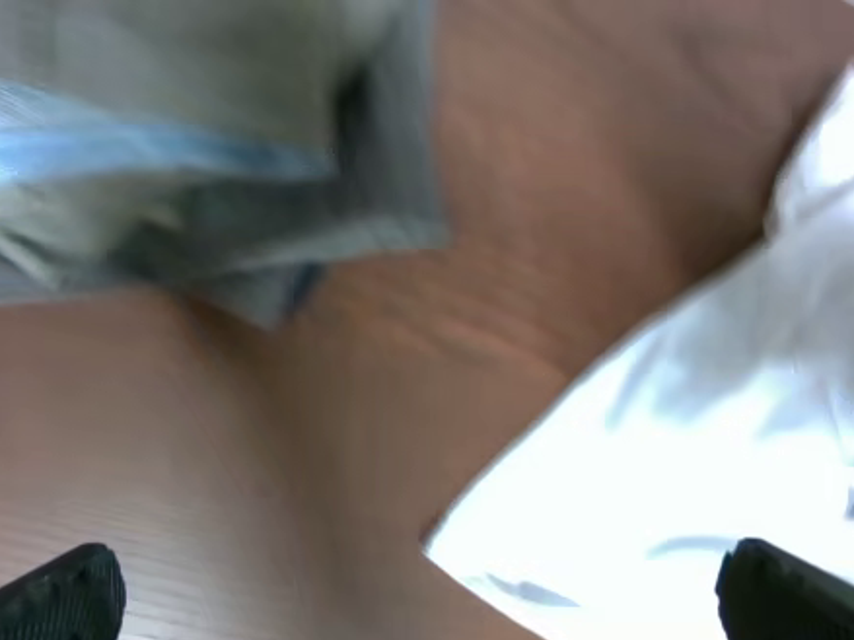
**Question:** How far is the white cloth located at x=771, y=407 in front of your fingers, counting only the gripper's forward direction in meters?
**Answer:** around 0.276 m

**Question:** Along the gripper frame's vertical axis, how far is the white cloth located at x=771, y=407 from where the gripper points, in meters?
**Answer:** down 0.138 m

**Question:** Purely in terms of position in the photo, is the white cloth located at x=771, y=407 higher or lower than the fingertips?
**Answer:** higher

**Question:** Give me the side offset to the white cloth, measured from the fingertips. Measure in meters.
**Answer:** right 0.224 m

